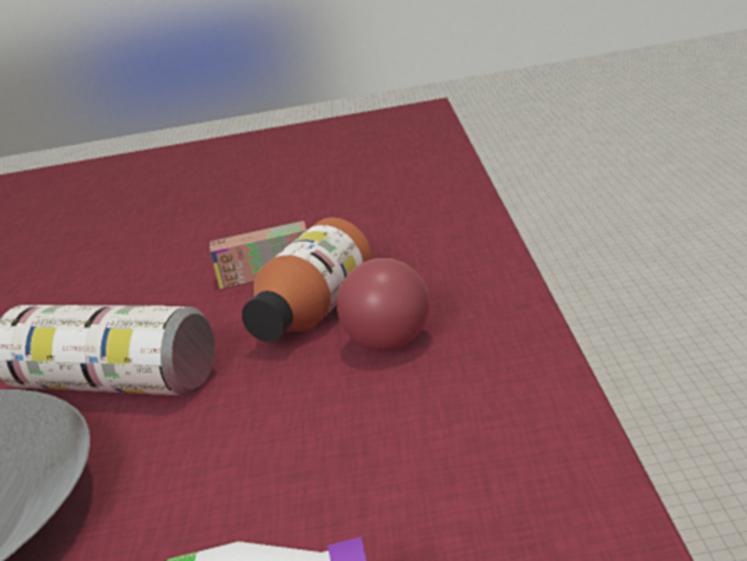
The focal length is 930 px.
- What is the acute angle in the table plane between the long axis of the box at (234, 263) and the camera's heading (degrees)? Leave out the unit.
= 84
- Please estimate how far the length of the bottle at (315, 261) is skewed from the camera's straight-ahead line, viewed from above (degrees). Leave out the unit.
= 29
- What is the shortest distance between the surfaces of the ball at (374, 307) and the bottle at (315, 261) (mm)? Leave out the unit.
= 21
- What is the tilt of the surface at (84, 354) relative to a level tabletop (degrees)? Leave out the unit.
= 68
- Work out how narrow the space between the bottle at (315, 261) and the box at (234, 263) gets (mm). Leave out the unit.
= 28
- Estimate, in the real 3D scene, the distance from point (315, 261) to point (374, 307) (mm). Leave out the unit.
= 81
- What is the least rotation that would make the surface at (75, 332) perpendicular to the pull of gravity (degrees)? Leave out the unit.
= 39
